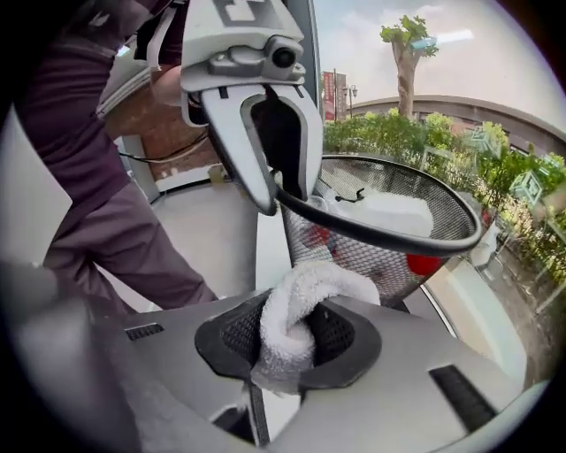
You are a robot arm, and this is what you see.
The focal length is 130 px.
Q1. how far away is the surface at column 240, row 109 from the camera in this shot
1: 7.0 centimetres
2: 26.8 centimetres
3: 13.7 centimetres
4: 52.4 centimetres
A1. 1

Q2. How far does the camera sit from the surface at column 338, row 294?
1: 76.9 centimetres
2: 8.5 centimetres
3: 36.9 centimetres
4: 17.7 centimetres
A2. 2

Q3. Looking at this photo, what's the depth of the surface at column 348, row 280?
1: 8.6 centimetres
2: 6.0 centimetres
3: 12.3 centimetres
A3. 1

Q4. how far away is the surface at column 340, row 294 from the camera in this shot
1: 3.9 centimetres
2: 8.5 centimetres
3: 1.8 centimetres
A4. 2

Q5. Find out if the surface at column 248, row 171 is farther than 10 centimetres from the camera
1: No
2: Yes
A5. 1

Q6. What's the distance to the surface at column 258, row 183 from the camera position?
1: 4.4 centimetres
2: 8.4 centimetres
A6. 2

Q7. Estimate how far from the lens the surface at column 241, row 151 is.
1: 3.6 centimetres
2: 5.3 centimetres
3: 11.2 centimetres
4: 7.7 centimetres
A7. 4

